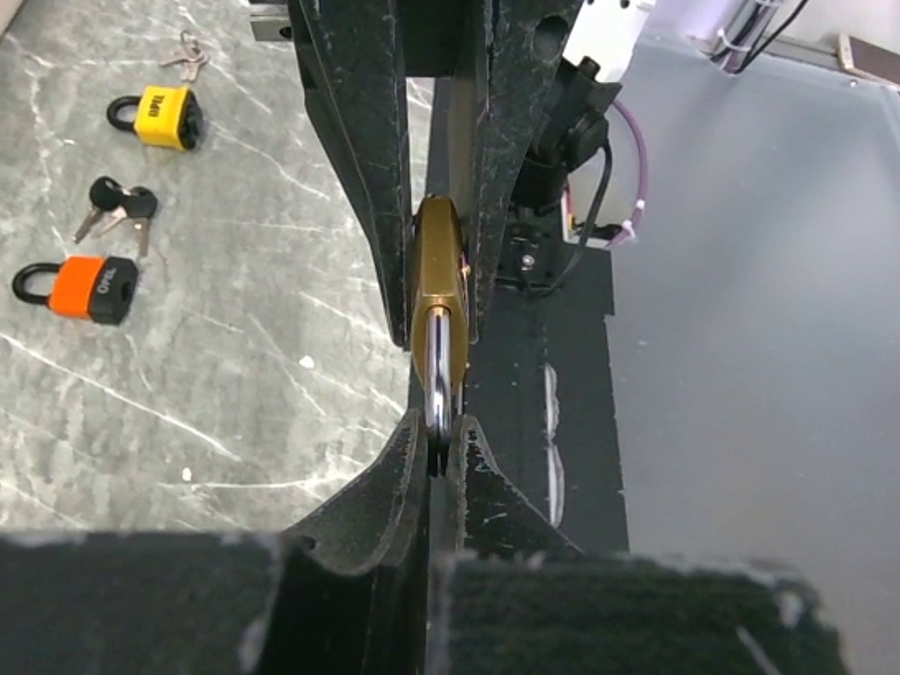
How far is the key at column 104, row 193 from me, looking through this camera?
18.3 in
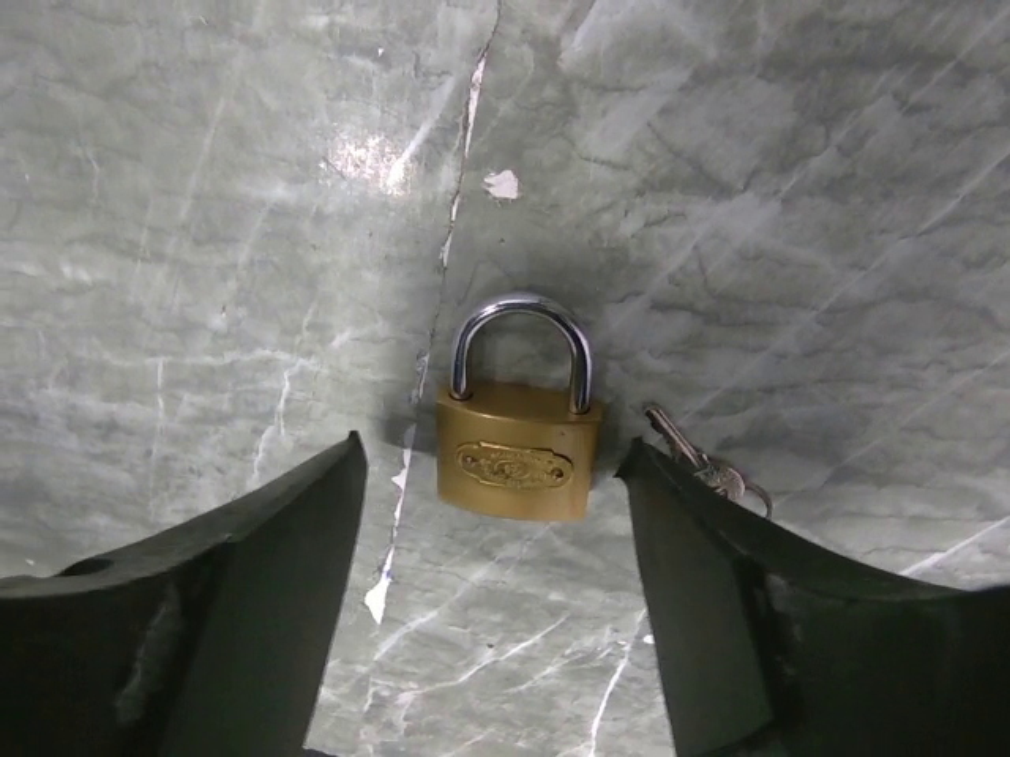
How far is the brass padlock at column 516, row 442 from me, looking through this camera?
5.4 in
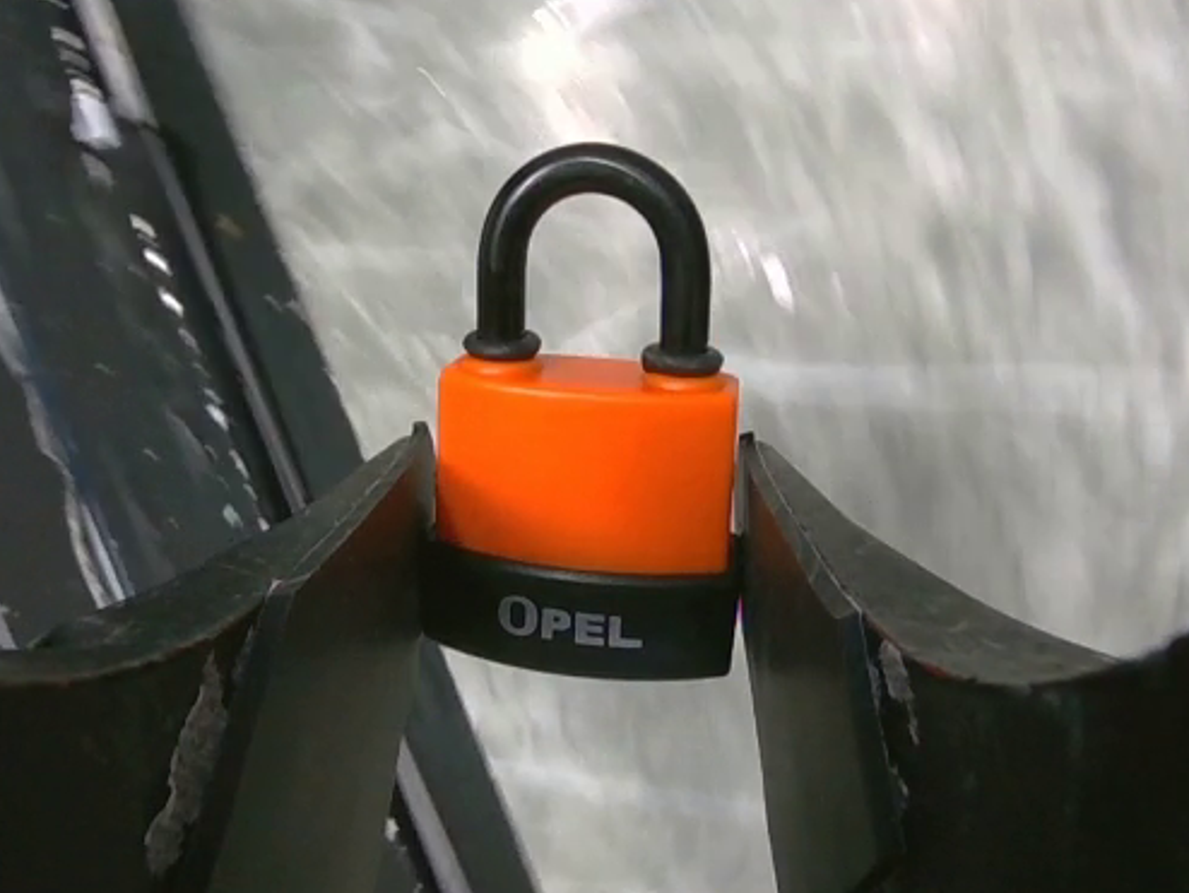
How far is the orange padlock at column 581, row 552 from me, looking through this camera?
5.1 in
